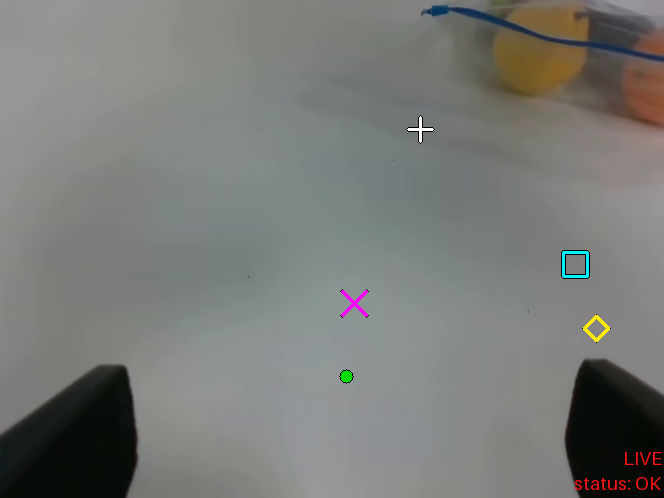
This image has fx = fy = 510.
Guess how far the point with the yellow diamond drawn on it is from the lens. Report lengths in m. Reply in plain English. Roughly 0.318 m.
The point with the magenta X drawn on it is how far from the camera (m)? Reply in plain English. That's 0.328 m.
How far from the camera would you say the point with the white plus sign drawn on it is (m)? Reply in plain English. Estimated at 0.407 m.
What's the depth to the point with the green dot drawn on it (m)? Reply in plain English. Roughly 0.303 m from the viewpoint.
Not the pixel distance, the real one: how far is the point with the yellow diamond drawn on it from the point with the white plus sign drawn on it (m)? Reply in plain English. About 0.190 m.
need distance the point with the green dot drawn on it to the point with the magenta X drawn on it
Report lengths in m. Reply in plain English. Estimated: 0.047 m.
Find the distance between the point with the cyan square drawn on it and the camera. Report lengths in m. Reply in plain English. It's 0.343 m away.
